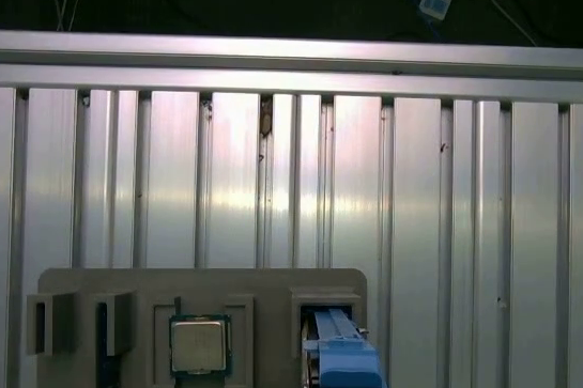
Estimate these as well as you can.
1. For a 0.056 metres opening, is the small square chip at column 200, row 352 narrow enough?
yes
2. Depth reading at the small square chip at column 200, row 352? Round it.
The small square chip at column 200, row 352 is at a depth of 0.25 metres.
